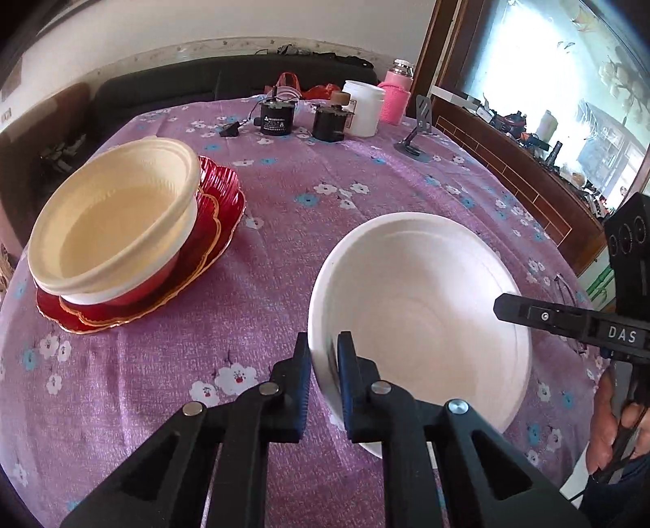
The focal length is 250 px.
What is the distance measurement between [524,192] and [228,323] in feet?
3.841

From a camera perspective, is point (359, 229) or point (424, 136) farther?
point (424, 136)

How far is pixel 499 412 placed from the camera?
0.356 ft

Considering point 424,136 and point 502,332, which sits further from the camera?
point 424,136

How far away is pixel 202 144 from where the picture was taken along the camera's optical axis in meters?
0.329

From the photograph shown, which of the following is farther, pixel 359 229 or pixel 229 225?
pixel 229 225

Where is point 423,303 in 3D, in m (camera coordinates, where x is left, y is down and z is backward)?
(-0.071, 0.021, -0.168)

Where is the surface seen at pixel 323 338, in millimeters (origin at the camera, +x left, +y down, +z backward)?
(0, 29, -109)

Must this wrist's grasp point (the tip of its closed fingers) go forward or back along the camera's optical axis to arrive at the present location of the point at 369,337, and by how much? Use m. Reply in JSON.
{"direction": "forward", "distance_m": 0.021}

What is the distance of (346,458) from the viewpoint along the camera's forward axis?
120mm

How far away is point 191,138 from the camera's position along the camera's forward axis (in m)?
0.342

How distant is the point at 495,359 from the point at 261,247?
0.208 metres

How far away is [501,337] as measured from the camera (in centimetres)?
13.9

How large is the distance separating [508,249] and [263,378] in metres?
0.361

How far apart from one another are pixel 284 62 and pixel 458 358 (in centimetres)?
157.0

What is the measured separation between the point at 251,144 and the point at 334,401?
0.375 meters

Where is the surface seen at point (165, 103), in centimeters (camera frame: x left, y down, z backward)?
(87.9, -94.5, -92.9)

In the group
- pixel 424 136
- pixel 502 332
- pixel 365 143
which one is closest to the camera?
pixel 502 332

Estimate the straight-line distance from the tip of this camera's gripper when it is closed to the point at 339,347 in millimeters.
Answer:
27

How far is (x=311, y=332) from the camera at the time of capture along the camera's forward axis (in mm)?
110

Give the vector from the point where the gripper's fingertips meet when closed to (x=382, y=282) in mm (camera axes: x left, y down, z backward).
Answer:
(-38, -29, -29)

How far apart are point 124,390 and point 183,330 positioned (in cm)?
6.4

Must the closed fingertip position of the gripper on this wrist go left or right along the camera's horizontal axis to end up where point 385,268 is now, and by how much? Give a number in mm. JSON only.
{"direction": "right", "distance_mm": 40}

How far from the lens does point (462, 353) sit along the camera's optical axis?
152mm

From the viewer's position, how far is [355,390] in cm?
7.9

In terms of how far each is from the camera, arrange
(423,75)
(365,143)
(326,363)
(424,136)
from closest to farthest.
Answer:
(326,363)
(365,143)
(424,136)
(423,75)

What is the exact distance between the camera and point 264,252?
0.689 feet
